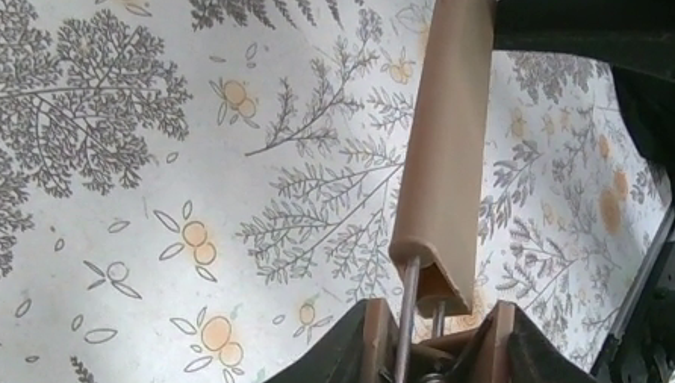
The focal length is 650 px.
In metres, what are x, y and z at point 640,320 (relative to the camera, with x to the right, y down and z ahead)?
(0.244, 0.103, 0.487)

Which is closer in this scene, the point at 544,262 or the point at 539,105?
the point at 544,262

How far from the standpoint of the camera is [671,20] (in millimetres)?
192

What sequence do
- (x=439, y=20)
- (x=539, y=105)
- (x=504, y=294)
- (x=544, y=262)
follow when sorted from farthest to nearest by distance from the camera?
(x=539, y=105)
(x=544, y=262)
(x=504, y=294)
(x=439, y=20)

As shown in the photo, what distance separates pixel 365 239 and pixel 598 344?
24.7 cm

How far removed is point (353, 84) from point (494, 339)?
22.1 centimetres

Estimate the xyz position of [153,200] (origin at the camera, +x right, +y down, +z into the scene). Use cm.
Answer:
(-6.2, 0.4, 23.8)

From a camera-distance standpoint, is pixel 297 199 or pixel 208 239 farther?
pixel 297 199

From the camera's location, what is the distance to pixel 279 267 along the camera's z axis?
268mm

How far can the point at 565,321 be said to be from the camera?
0.420m

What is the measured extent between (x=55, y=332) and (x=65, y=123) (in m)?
0.065

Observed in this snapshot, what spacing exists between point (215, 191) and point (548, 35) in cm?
13.3

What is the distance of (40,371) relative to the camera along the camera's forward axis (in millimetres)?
202

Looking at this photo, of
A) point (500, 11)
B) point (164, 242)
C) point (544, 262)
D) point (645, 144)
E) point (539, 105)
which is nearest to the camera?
point (500, 11)

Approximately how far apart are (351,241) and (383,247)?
0.071 feet

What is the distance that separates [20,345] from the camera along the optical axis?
0.200m

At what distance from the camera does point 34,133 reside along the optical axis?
0.216m

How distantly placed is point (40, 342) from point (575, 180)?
38.2 centimetres

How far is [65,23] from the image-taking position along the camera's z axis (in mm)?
230

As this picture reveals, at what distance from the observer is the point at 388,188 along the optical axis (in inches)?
12.73

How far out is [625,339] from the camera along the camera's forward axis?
0.467 metres

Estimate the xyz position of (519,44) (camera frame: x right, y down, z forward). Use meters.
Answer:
(0.060, -0.048, 0.210)
